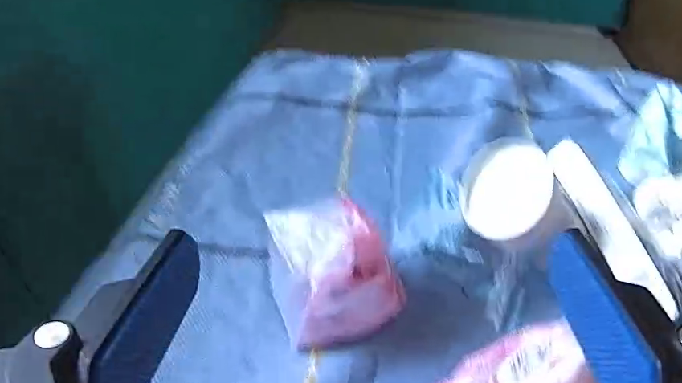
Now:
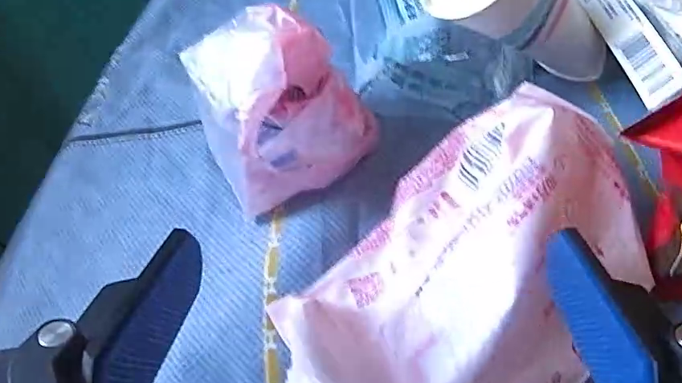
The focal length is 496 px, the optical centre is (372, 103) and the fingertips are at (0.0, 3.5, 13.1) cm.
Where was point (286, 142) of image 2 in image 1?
[340, 306]
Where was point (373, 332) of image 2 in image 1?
out of view
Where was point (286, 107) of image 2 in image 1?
[347, 284]
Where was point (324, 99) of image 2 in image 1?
[375, 281]
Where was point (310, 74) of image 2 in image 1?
[369, 264]
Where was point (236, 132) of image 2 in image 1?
[307, 296]
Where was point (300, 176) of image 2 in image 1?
[341, 327]
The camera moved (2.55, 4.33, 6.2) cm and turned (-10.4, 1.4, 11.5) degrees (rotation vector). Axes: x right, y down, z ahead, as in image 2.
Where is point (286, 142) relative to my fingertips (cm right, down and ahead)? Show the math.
Same point in image 1: (340, 306)
Lens distortion: small
Corrected for the turn = (340, 306) rotated by (10.4, -1.4, -11.5) degrees = (360, 211)
Disparity in x = 360 - 286 = 74 px
Pixels from centre = 360 - 372 = -12 px
Depth = (focal length × move right - pixels from centre × move ahead) / disparity = (496 × 2.55 - (-12) × 6.2) / 74 = (1264.8 - (-74.4)) / 74 = 1339.2 / 74 = 18.1 cm
Right of the camera = (x - centre x) × depth / focal length = (286 - 372) × 18.1 / 496 = -3.1 cm
Down from the camera = (y - centre y) × depth / focal length = (142 - 103) × 18.1 / 496 = 1.4 cm
From the fingertips = (right, down, depth) - fingertips = (-3.1, 1.4, 18.1) - (0.0, 3.5, 13.1) = (-3.1, -2.1, 5.0) cm
Would closing now pinch that exact spot? no
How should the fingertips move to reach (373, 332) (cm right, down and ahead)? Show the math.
Same point in image 1: out of view, so can't triangulate
Depth ≈ 11.4 cm
Right of the camera ≈ 0.0 cm
Down from the camera ≈ 5.7 cm
From the fingertips = (right, down, depth) - fingertips = (0.0, 5.7, 11.4) - (0.0, 3.5, 13.1) = (0.0, 2.2, -1.7) cm
Would closing now pinch that exact spot? maybe
